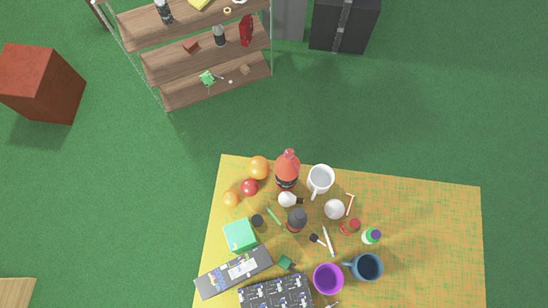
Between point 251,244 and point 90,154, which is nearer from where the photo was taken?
point 251,244

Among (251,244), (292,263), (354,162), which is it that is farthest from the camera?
(354,162)

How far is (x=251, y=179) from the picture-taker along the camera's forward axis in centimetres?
117.7

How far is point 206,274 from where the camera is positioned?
855 mm

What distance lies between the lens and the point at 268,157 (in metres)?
2.127

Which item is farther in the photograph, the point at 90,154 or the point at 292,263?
the point at 90,154

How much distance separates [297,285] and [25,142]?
197.5 cm

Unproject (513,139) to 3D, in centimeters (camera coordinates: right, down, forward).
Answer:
(146.5, -9.2, 216.8)

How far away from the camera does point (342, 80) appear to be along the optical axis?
2294 mm

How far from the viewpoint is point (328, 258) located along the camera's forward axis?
1149mm

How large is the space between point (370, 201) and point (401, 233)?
0.466 ft

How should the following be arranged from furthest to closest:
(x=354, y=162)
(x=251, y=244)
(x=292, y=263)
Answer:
(x=354, y=162)
(x=292, y=263)
(x=251, y=244)

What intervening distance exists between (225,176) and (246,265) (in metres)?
0.433

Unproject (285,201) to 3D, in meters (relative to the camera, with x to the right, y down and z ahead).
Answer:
(0.039, 0.157, 1.157)

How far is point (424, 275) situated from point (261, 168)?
62.3cm

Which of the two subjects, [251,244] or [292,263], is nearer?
[251,244]

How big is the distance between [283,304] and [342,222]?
30.7 cm

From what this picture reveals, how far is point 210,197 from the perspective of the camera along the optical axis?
6.722 ft

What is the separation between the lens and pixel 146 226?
1996 mm

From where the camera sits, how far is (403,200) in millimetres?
1210

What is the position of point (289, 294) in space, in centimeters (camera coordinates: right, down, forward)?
(4.7, 42.0, 106.1)

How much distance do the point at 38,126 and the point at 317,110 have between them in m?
1.733

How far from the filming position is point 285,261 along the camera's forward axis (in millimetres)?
1111
